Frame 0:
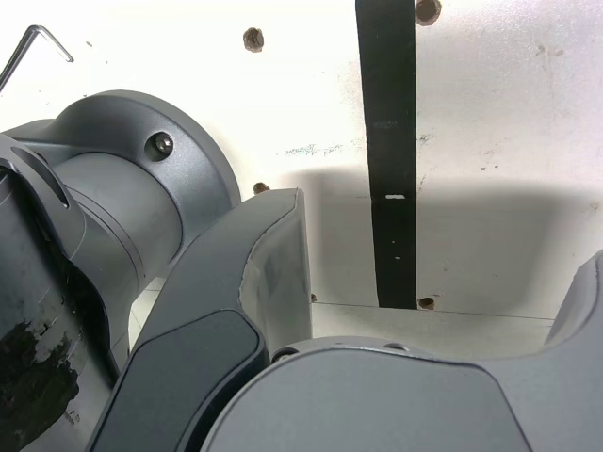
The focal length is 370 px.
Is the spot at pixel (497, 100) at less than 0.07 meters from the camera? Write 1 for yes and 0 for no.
0
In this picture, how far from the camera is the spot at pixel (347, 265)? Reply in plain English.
The depth is 0.192 meters.
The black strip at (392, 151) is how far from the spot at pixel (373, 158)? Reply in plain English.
~0.008 meters
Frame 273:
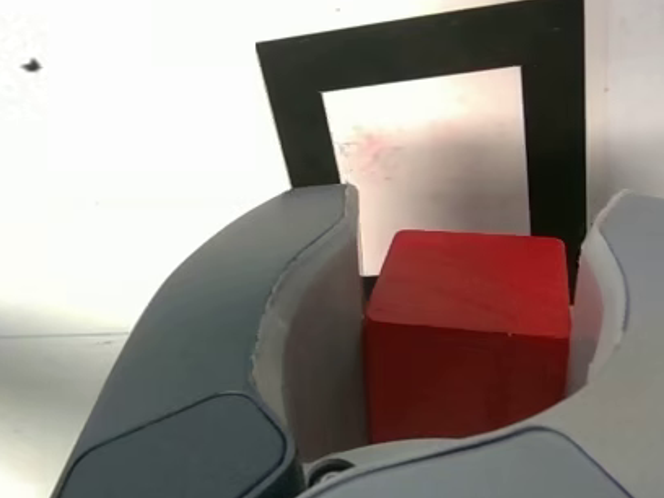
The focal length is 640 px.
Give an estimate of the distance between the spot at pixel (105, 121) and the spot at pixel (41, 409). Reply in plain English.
About 0.166 meters.
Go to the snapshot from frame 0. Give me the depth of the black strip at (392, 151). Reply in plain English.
About 0.153 meters from the camera.
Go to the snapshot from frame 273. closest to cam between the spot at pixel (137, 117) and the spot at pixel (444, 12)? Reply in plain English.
The spot at pixel (444, 12).
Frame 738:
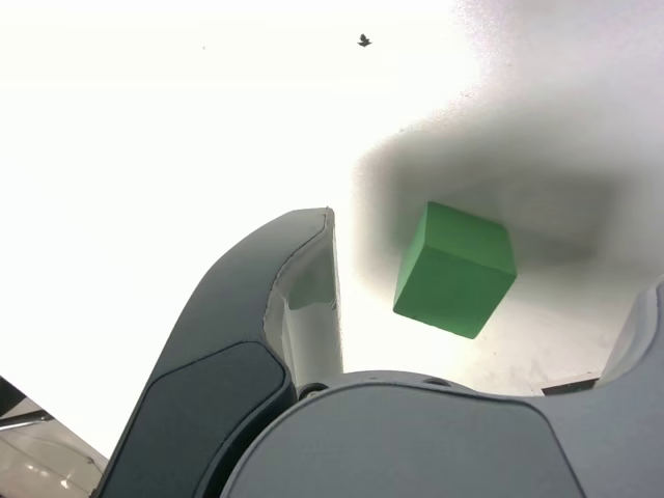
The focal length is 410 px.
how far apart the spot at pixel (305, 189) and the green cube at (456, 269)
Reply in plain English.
approx 0.086 meters
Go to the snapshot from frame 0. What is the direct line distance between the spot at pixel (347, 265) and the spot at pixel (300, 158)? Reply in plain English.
0.062 meters or so.
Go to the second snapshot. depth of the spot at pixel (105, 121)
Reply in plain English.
Close to 0.223 meters.
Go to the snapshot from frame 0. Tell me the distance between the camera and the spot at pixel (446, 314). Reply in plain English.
I'd estimate 0.193 meters.
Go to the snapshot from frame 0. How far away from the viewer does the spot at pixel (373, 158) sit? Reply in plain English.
Maybe 0.157 meters.
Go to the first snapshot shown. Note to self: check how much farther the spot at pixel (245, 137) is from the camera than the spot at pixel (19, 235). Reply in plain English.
Roughly 0.068 meters.
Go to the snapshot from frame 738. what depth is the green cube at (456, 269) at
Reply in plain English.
Maybe 0.167 meters.
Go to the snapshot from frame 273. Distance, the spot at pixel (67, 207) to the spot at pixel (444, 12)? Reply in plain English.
Straight line: 0.158 meters.
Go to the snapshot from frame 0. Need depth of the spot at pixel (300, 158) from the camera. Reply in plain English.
Depth: 0.166 meters.
